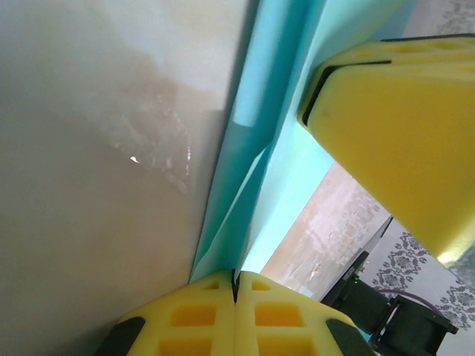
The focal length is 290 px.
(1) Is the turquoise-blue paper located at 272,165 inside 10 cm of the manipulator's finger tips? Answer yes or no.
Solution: Yes
